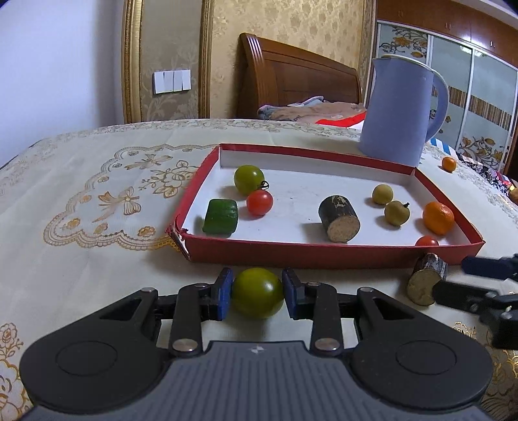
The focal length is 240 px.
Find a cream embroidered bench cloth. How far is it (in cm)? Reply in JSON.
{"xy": [97, 227], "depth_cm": 21.3}
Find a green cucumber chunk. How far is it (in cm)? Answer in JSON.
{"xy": [221, 216], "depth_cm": 20.7}
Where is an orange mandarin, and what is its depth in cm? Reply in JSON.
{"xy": [438, 218], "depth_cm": 23.4}
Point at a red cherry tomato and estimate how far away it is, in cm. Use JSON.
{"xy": [259, 202], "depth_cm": 23.7}
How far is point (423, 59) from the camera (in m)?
2.258
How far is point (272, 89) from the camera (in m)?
1.195
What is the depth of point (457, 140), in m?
2.405
